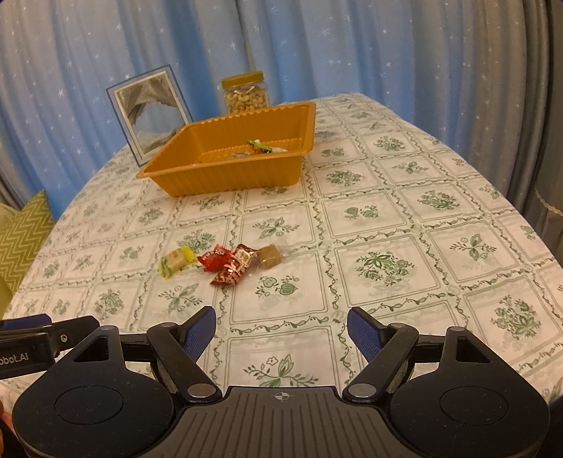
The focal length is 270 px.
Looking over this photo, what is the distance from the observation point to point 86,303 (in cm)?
27.5

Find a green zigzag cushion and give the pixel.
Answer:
(19, 234)

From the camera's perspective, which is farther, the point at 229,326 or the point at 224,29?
the point at 224,29

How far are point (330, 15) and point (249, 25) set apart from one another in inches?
9.66

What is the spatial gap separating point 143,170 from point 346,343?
0.382m

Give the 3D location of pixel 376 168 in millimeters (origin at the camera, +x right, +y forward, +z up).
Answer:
(139, 383, 90)

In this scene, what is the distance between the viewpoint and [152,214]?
40.6cm

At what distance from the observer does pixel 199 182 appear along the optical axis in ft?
1.294

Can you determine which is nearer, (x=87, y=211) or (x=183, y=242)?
(x=183, y=242)

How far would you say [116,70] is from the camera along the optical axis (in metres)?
0.704

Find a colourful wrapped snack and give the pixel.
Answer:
[259, 147]

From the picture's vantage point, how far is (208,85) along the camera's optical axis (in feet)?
2.673

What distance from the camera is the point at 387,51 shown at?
0.758m

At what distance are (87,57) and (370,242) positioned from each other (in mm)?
1068

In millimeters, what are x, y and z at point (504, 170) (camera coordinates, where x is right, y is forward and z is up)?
(1038, 944, 291)

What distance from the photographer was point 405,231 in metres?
0.269

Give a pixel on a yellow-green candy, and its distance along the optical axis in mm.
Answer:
(175, 260), 289 mm

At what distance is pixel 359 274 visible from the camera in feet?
0.786

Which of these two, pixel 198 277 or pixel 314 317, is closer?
pixel 314 317

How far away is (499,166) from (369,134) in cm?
99.0

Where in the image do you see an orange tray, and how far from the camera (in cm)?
(224, 179), 38.5 cm
